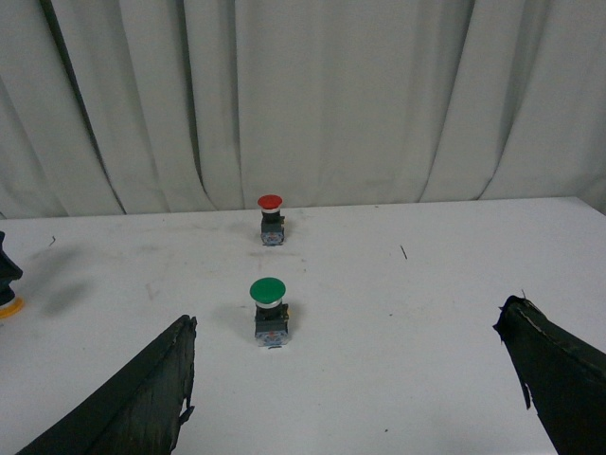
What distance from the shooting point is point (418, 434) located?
0.34 m

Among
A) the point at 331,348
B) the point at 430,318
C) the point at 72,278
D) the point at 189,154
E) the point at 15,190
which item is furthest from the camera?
the point at 15,190

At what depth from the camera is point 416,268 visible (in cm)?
55.5

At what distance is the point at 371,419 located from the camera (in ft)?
1.17

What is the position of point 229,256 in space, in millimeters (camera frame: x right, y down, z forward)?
(-116, 38, 593)

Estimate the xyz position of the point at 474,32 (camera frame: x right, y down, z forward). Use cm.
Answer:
(24.5, -28.6, 53.5)

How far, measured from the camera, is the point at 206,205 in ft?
2.34

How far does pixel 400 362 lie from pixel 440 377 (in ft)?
0.14

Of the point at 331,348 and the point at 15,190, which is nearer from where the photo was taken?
the point at 331,348

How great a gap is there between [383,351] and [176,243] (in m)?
0.39

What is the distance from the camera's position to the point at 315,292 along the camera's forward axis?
516mm

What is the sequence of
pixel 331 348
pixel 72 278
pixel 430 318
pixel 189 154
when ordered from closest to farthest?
1. pixel 331 348
2. pixel 430 318
3. pixel 72 278
4. pixel 189 154

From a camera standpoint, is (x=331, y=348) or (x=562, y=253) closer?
(x=331, y=348)

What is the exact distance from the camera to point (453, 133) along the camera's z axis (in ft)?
2.05

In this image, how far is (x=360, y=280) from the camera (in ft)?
1.76

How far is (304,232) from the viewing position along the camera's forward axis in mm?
646

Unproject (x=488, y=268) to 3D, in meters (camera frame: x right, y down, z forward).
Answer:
(0.271, 0.054, 0.551)

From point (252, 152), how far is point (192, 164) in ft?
0.35

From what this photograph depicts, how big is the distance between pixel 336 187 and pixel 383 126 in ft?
0.45

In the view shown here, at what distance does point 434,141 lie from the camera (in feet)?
2.10

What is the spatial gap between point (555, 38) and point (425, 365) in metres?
0.51

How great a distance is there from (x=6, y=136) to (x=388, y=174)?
2.157 feet
